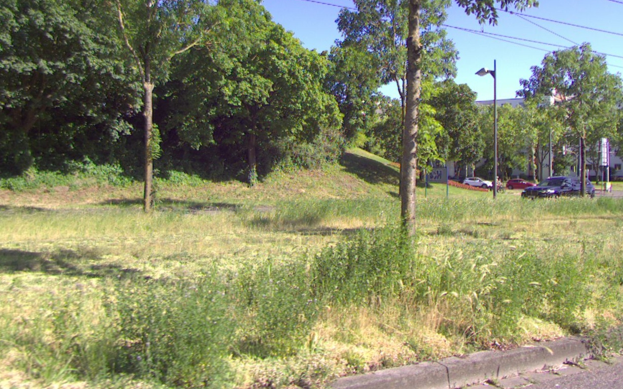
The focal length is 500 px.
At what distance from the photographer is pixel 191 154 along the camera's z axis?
102ft

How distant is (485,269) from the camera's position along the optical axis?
17.3 ft

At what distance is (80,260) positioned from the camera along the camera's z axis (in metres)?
7.25

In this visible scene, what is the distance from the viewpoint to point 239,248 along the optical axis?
28.0ft

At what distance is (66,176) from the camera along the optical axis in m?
25.2

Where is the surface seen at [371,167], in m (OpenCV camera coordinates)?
(4.69, -2.06, 39.52)

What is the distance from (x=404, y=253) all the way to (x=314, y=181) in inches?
1123

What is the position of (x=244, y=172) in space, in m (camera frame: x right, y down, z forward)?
(-4.09, -1.32, 30.38)

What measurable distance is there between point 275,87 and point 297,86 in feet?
12.1

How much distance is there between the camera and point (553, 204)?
59.0 feet

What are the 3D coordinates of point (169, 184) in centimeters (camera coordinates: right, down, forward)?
(-791, -55, 2746)

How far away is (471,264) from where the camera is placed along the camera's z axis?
4.38 meters

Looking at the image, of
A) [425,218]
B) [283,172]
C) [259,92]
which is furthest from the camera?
[283,172]

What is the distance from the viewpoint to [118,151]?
28.6m

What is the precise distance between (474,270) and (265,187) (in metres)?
25.1

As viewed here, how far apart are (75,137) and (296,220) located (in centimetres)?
2077

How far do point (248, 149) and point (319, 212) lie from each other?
17050mm

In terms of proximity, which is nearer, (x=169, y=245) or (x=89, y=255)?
(x=89, y=255)

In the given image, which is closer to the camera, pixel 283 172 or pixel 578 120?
pixel 578 120

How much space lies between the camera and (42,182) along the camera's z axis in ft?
79.3

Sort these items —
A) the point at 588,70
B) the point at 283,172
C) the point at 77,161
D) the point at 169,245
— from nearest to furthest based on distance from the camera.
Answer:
1. the point at 169,245
2. the point at 588,70
3. the point at 77,161
4. the point at 283,172

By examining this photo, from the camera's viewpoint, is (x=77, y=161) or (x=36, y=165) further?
(x=77, y=161)

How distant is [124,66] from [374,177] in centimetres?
2100
